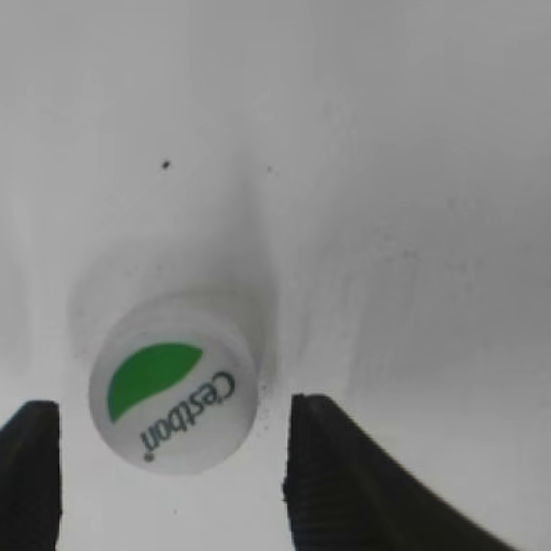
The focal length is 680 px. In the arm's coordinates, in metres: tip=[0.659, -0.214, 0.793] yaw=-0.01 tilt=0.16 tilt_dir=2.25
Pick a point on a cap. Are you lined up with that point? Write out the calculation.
Cap: pixel (173, 394)
Going straight down, the gripper lands at: (183, 408)
Offset right in the image ≈ -0.001 m
Offset up in the image ≈ 0.012 m
Image right, in the arm's axes = (cos(yaw), sin(yaw)) = (cos(-0.01), sin(-0.01)) = (1.000, -0.010)
Image up, in the arm's axes = (-sin(yaw), cos(yaw)) = (0.010, 1.000)
Move = offset right · image right + offset up · image up = -0.001 · (1.000, -0.010) + 0.012 · (0.010, 1.000) = (-0.001, 0.012) m
Target = tip + move = (0.659, -0.214) + (-0.001, 0.012) = (0.658, -0.202) m
Distance to move = √((-0.001)² + 0.012²) = 0.012 m
Lined up (within 0.02 m)? 0.012 < 0.02, so yes
